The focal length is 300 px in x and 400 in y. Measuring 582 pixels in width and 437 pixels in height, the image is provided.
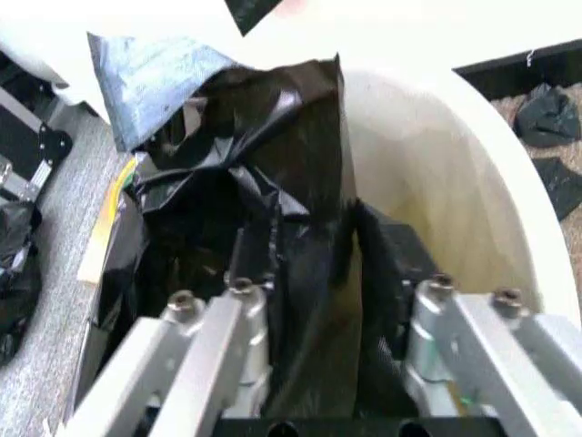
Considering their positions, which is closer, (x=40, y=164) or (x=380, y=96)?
(x=380, y=96)

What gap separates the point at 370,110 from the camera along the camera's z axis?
0.667 feet

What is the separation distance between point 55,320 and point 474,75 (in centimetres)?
90.1

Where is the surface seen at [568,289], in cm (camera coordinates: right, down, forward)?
(10.2, 1.8, 10.5)

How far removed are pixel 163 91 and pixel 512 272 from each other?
0.190 meters

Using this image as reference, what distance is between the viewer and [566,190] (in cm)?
33.9

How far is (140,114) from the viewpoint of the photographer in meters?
0.175

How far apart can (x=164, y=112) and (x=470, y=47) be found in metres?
0.392

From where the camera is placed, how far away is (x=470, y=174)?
15.2 cm

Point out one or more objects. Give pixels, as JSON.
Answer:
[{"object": "garbage bag", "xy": [272, 209]}]

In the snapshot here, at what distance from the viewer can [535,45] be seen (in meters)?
0.359

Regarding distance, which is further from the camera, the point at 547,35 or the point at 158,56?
the point at 547,35

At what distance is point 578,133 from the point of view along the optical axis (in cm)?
35.6

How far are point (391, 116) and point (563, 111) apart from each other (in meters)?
0.332

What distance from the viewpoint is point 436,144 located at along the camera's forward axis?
0.173 meters

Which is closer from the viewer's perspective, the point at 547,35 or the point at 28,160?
the point at 547,35

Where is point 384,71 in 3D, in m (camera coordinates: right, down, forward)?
(0.060, -0.069, 0.180)

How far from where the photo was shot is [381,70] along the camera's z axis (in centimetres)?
18.1
